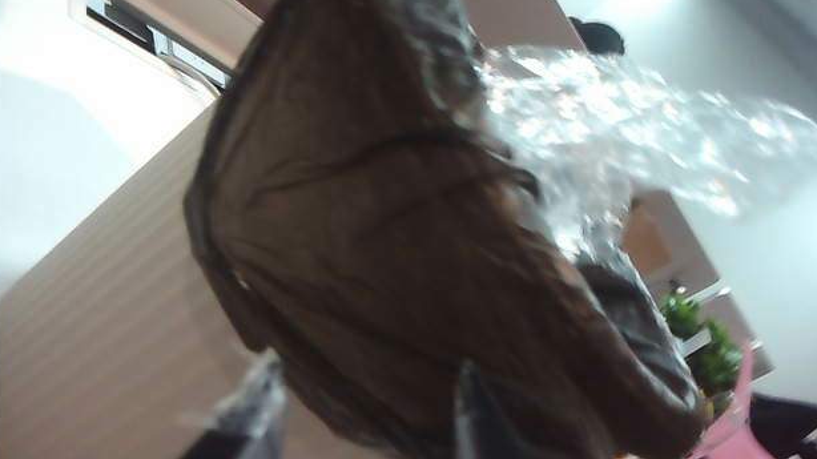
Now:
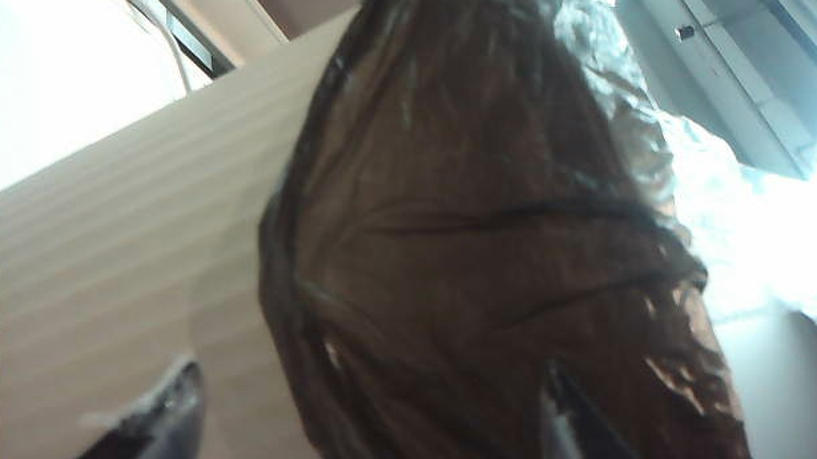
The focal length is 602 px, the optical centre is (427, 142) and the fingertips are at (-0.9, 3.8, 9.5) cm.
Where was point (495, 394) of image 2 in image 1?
[367, 291]
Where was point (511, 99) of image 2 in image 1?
[353, 69]
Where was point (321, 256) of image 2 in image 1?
[231, 215]
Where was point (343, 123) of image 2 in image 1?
[243, 116]
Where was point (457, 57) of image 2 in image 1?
[315, 49]
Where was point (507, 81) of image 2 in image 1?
[350, 57]
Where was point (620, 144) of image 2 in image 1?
[434, 85]
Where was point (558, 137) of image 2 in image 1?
[387, 91]
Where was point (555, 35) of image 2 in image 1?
[386, 13]
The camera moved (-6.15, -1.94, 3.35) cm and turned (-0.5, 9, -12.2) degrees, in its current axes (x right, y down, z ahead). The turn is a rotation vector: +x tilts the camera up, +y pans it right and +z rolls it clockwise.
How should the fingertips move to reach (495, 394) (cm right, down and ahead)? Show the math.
In image 1: (367, 291)
Lens distortion: small
Without the rotation = (367, 291) rotated by (0.5, -9, 12.2) degrees = (239, 263)
Disparity in x = 239 - 495 = -256 px
Pixels from centre = 239 - 427 = -188 px
Depth = (focal length * move right - pixels from centre * move ahead) / disparity = (602 * (-6.15) - (-188) * 3.35) / (-256) = (-3702.3 - (-629.8)) / (-256) = -3072.5 / (-256) = 12.0 cm
Right of the camera = (x - centre x) * depth / focal length = (495 - 427) * 12.0 / 602 = 1.4 cm
Down from the camera = (y - centre y) * depth / focal length = (394 - 142) * 12.0 / 602 = 5.0 cm
Offset = (right, down, depth) - fingertips = (1.4, 5.0, 12.0) - (-0.9, 3.8, 9.5) = (2.3, 1.2, 2.5) cm
Is that point where the fingertips would close? no
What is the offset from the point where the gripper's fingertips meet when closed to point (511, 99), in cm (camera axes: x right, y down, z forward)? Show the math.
In image 1: (353, 69)
Lens distortion: small
Without the rotation = (353, 69) rotated by (0.5, -9, 12.2) degrees = (273, 37)
Disparity in x = 273 - 511 = -238 px
Pixels from centre = 273 - 427 = -154 px
Depth = (focal length * move right - pixels from centre * move ahead) / disparity = (602 * (-6.15) - (-154) * 3.35) / (-238) = (-3702.3 - (-515.9)) / (-238) = -3186.4 / (-238) = 13.4 cm
Right of the camera = (x - centre x) * depth / focal length = (511 - 427) * 13.4 / 602 = 1.9 cm
Down from the camera = (y - centre y) * depth / focal length = (99 - 142) * 13.4 / 602 = -1.0 cm
Offset = (right, down, depth) - fingertips = (1.9, -1.0, 13.4) - (-0.9, 3.8, 9.5) = (2.8, -4.8, 3.9) cm
Is that point where the fingertips would close? no
